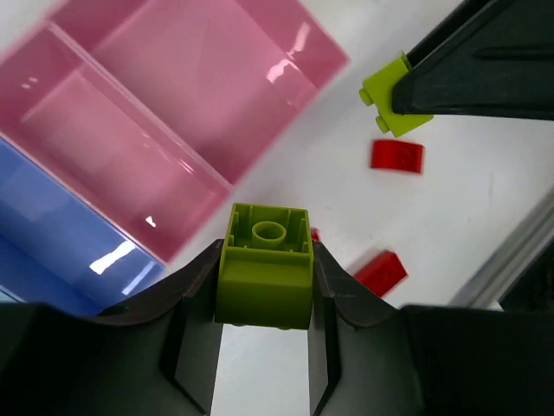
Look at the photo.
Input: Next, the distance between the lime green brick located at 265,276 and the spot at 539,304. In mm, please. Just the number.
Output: 487
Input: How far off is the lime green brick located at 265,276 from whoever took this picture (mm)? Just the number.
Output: 116
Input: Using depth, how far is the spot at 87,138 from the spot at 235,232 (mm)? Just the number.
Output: 216
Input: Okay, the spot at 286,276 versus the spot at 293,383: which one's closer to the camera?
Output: spot at 286,276
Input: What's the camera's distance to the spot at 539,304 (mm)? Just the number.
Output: 441
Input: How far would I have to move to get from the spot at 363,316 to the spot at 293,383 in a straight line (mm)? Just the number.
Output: 328
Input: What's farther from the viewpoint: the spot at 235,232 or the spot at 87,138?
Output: spot at 87,138
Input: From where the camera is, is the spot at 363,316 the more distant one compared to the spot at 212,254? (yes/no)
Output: No
